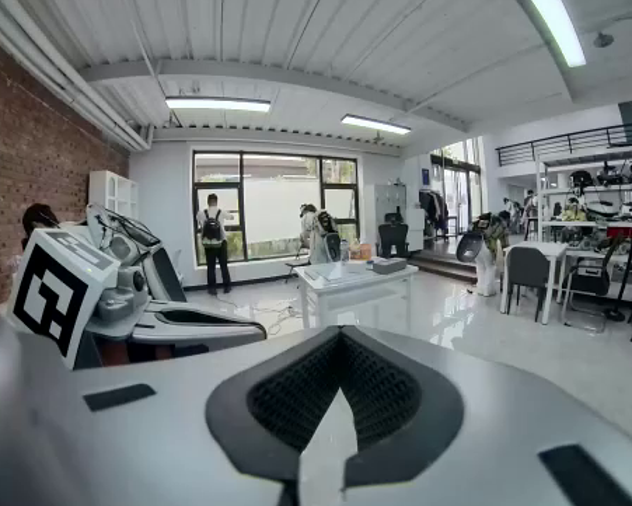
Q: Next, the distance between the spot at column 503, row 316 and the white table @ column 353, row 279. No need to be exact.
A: 2.0 metres
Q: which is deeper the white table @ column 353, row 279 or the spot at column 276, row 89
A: The spot at column 276, row 89
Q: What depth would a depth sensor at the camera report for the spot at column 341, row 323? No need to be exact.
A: 2.4 metres
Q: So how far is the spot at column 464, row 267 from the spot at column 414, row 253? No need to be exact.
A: 1.6 metres
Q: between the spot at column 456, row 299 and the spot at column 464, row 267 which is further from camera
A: The spot at column 464, row 267
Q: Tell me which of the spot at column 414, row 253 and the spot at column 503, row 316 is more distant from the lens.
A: The spot at column 414, row 253
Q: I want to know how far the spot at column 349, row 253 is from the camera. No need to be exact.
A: 1.9 metres
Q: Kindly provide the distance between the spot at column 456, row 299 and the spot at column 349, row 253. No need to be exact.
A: 1.9 metres
